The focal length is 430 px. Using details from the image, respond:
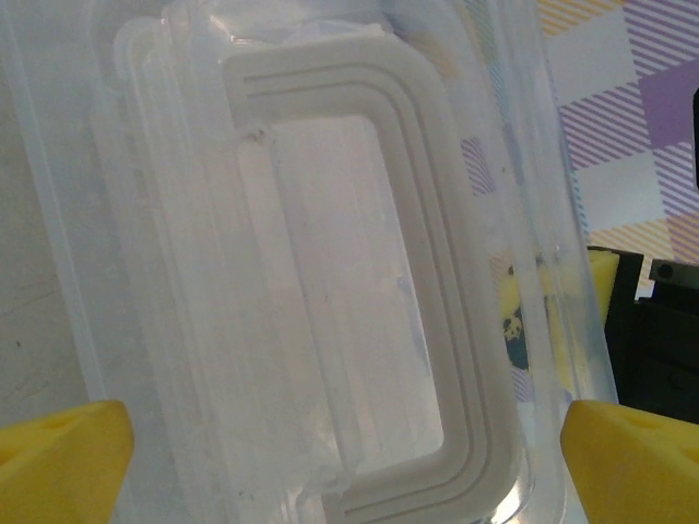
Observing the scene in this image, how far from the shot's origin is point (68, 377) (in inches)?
7.95

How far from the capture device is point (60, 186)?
217 millimetres

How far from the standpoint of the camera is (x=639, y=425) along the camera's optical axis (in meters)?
0.077

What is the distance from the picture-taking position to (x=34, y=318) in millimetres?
194

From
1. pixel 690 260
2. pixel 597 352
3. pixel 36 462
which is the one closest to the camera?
pixel 36 462

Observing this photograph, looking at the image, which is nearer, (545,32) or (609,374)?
(609,374)

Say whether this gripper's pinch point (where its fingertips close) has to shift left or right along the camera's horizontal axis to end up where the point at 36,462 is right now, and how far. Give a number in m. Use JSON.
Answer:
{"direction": "left", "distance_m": 0.049}

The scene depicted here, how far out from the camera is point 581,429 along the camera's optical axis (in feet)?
0.285

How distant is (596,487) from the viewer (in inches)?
3.25

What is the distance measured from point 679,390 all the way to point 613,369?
2.2cm

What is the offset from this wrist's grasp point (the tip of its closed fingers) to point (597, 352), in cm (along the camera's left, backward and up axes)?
(-9.5, -6.6, 0.2)

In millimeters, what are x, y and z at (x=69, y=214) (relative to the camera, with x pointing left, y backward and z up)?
(141, -219, 25)

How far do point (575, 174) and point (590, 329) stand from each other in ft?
1.627

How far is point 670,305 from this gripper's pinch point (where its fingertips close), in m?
0.154

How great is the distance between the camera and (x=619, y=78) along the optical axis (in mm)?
521

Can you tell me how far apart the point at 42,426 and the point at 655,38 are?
2.157ft

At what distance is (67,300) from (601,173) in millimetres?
606

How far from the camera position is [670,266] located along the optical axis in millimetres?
174

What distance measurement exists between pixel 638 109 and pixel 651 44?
0.236 feet

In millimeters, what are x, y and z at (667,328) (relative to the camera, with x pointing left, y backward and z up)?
(-127, -165, -25)

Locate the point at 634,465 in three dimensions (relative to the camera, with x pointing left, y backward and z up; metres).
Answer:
(-0.049, -0.072, -0.034)

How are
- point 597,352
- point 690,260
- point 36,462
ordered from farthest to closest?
point 690,260, point 597,352, point 36,462

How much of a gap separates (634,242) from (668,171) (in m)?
0.095

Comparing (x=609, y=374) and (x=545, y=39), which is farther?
(x=545, y=39)

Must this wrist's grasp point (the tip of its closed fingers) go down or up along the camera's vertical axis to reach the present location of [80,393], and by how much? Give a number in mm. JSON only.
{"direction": "down", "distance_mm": 28}

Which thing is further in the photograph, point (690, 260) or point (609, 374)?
point (690, 260)

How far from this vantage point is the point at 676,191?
0.522 m
